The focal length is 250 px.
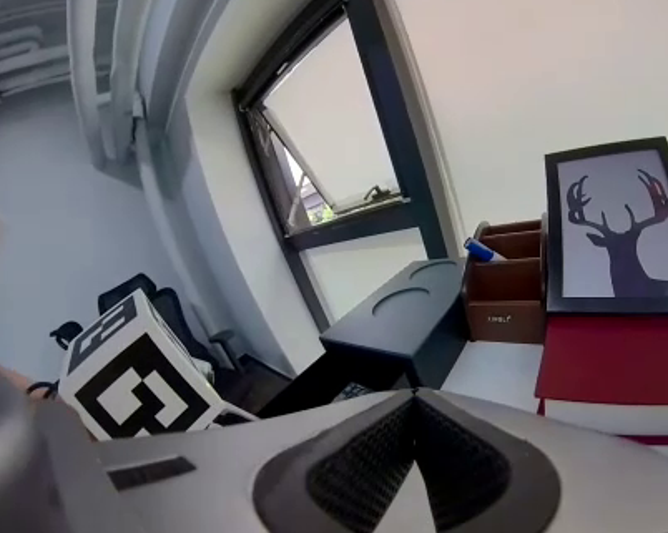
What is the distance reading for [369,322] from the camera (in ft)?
1.00

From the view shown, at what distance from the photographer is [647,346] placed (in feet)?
0.28

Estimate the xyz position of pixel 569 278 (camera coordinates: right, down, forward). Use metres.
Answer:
(0.215, 0.011, 0.166)

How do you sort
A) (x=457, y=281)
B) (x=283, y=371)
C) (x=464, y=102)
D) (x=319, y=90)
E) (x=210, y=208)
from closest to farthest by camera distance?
(x=457, y=281) < (x=464, y=102) < (x=319, y=90) < (x=210, y=208) < (x=283, y=371)

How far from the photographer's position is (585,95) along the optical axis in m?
0.32

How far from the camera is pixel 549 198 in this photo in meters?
0.21

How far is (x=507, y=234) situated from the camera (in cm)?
27.1

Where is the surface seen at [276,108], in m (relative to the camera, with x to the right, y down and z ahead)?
(-0.349, -0.835, 1.282)

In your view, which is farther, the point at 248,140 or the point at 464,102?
the point at 248,140

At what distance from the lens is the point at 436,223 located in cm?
67.6

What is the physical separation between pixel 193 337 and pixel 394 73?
155.6 cm

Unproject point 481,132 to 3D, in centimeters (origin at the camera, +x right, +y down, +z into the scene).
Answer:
(38.1, -38.4, 56.2)

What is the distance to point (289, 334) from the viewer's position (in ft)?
4.63

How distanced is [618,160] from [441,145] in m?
0.56

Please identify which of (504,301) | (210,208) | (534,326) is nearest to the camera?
(534,326)

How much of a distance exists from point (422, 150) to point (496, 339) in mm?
570

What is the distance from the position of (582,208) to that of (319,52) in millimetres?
1161

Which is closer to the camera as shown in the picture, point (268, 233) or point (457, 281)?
point (457, 281)

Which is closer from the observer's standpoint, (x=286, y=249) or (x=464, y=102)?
(x=464, y=102)

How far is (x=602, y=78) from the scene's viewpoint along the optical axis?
0.904 feet

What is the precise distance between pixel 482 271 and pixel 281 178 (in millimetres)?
1297

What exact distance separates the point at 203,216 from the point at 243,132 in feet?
1.66

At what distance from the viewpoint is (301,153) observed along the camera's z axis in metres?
1.35
